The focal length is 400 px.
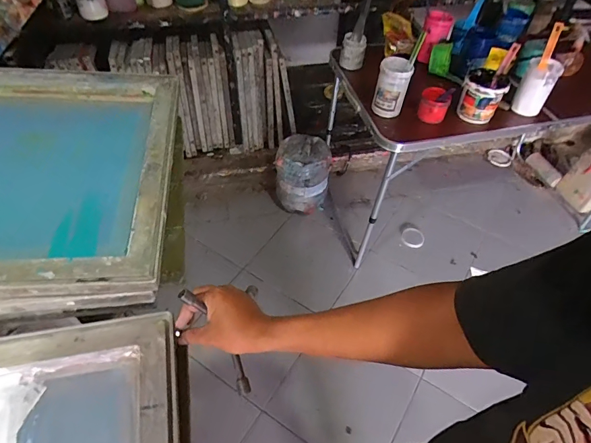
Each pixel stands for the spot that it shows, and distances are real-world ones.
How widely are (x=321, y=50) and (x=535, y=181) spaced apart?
51.22 inches

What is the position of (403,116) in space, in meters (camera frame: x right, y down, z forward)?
(0.347, -0.337, 1.278)

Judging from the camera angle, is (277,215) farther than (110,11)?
Yes

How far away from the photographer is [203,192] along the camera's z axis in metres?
1.848

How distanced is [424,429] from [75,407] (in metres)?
0.854

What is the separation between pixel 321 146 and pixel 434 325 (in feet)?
4.641

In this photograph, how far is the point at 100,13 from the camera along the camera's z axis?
55.50 inches

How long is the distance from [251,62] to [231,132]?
0.390 metres

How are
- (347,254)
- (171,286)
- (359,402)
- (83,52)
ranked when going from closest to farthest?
(171,286) < (359,402) < (83,52) < (347,254)

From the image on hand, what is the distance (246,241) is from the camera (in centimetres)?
186.2

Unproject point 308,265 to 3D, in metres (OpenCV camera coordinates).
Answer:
(0.063, 0.205, 1.848)

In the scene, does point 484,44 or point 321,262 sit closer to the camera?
point 484,44

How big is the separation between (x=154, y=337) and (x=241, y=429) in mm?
926

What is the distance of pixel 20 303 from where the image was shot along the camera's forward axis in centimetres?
47.9

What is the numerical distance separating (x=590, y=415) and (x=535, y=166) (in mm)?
2146

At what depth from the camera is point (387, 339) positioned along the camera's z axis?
0.420 meters

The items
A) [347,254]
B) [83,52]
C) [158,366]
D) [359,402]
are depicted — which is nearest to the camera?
[158,366]

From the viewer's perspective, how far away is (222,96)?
175.3cm

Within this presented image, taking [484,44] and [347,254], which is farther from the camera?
[347,254]

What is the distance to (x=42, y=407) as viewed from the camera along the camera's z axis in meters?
0.455

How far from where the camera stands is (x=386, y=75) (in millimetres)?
1132

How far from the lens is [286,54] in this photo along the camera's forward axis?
227.0 cm

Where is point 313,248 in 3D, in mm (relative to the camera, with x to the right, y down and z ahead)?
(84, 123, 1833)
